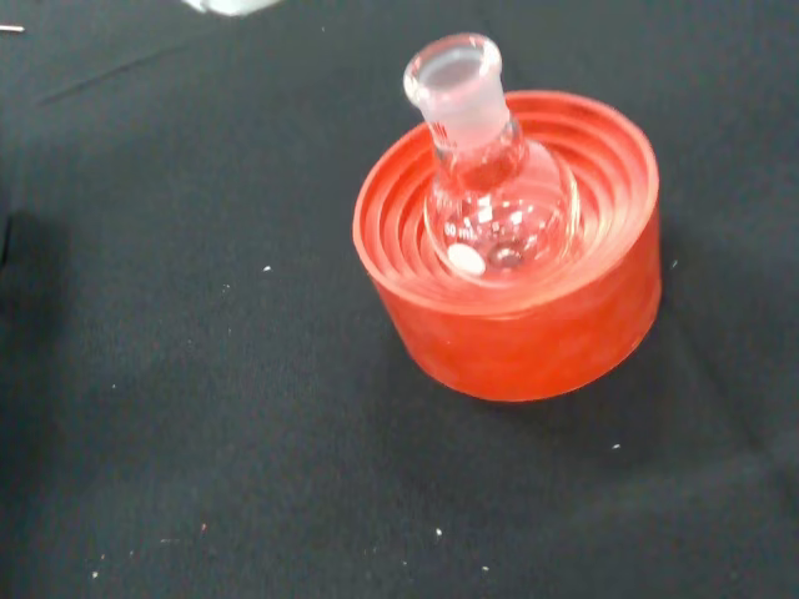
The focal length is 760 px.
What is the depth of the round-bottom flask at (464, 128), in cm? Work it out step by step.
Actual size ≈ 7.3 cm
Opposite edges: (426, 47), (533, 276)
Size in the image = √((533 - 426)² + (276 - 47)²) = 253 px
Distance = focal length × actual size / size in the image = 760 × 7.3 / 253 = 21.9 cm
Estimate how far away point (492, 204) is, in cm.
22.6
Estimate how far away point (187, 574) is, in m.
0.24
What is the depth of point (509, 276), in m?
0.23
